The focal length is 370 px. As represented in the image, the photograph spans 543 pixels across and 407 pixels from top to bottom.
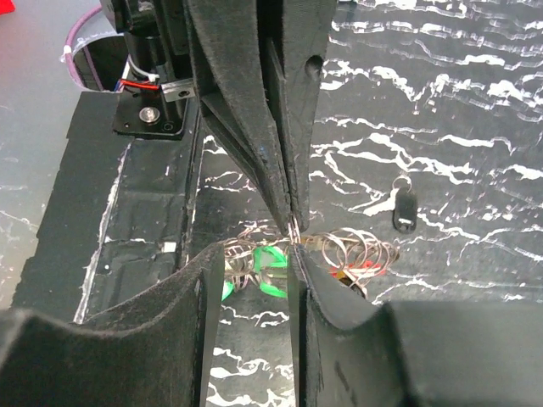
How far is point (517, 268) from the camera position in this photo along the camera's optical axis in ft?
1.088

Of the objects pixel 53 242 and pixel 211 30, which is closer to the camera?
pixel 211 30

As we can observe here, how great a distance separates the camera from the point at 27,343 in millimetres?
38

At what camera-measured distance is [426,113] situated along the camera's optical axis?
1.373 ft

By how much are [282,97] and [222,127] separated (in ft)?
0.181

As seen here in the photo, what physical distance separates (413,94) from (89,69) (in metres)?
0.376

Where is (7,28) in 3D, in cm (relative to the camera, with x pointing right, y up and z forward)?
(-31.1, 20.6, 43.1)

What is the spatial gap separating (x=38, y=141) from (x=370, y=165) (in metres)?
0.328

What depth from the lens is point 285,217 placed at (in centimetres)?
17.5

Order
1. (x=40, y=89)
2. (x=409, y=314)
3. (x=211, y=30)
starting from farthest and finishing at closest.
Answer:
(x=40, y=89), (x=211, y=30), (x=409, y=314)

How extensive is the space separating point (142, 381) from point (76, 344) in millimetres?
22

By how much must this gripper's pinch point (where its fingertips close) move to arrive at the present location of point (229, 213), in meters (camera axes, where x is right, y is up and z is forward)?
(-0.031, 0.010, 0.186)

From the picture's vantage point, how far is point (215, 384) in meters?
0.265

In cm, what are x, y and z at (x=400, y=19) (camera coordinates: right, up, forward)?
(17.7, 25.4, 50.4)

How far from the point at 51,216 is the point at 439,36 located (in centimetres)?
51.0

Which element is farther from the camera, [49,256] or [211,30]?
[49,256]

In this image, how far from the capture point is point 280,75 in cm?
14.4

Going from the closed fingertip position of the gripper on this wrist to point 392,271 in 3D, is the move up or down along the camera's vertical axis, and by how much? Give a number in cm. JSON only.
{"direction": "down", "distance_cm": 4.1}

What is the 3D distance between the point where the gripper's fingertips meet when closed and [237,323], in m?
0.159

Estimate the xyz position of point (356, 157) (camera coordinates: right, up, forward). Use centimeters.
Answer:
(8.8, 4.7, 37.9)

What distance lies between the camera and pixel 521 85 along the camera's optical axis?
1.500ft

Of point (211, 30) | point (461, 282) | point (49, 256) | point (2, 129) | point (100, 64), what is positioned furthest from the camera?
point (100, 64)

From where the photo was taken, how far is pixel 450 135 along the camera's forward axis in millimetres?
405

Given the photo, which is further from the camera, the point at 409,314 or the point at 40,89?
the point at 40,89

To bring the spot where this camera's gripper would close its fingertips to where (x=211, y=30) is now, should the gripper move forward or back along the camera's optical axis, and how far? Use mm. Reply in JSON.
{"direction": "back", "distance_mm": 27}

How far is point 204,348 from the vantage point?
4.70 inches

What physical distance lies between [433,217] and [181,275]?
305 millimetres
